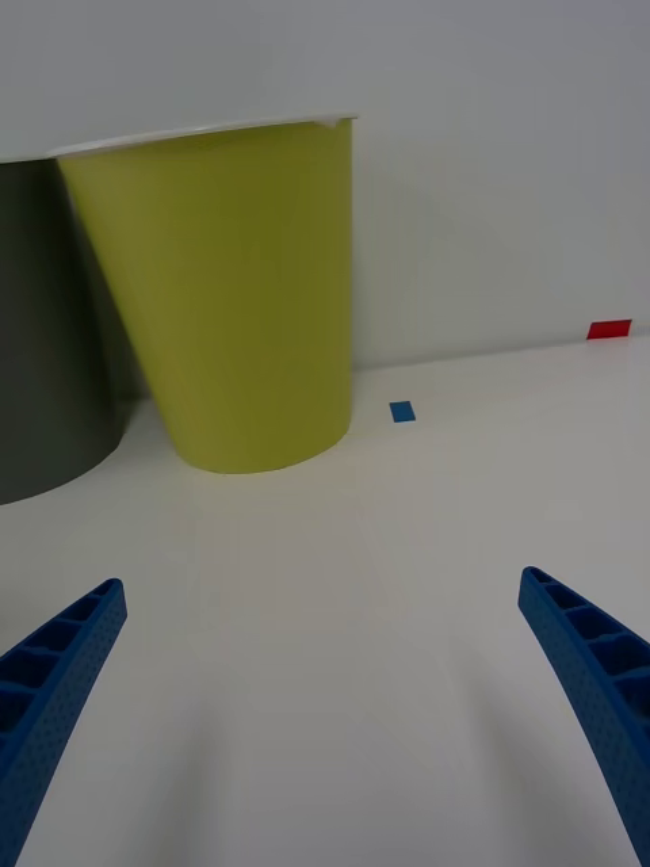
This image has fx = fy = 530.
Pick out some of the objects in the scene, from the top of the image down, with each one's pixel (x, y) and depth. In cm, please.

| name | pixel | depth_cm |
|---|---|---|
| yellow cup | [225, 256] | 31.4 |
| blue square sticker | [401, 412] | 46.5 |
| dark gray cup | [58, 415] | 40.0 |

